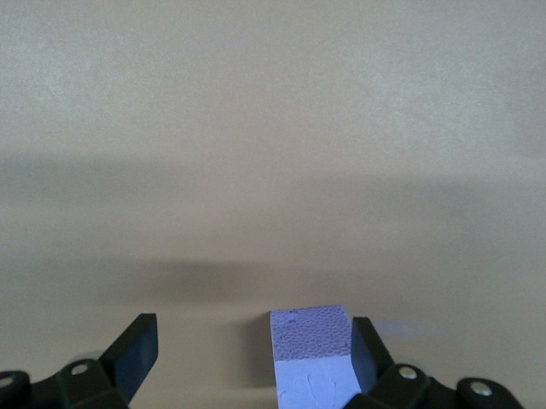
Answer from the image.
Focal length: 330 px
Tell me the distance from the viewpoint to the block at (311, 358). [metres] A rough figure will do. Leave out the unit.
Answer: 0.21
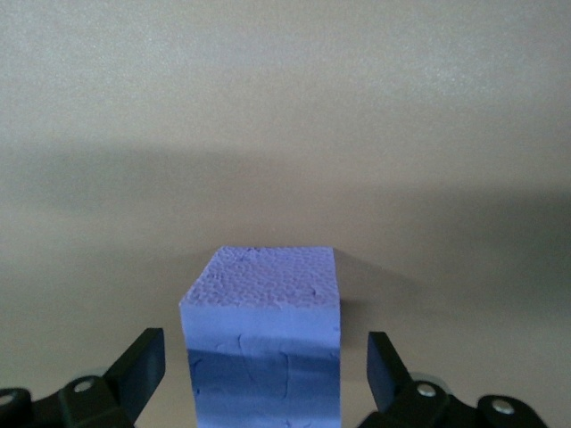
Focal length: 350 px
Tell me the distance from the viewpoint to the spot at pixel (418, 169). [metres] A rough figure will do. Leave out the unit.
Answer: 0.16
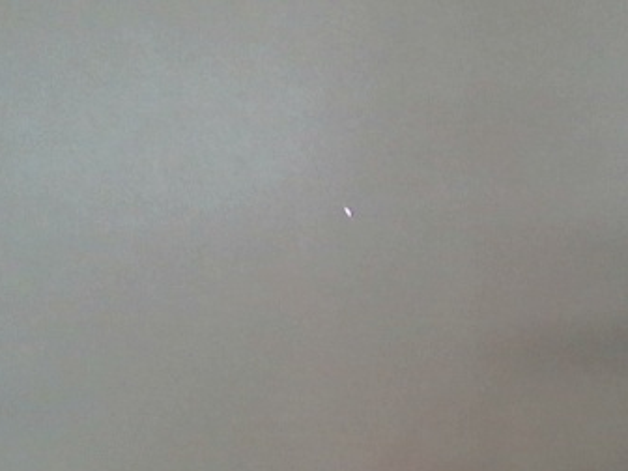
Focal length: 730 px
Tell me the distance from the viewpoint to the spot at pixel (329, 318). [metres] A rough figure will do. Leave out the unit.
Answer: 0.64
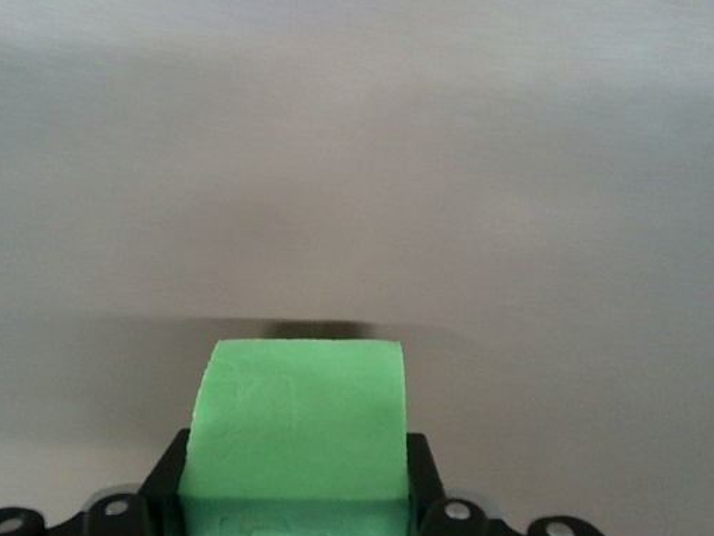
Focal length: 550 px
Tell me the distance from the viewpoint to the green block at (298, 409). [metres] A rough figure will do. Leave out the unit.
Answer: 0.14
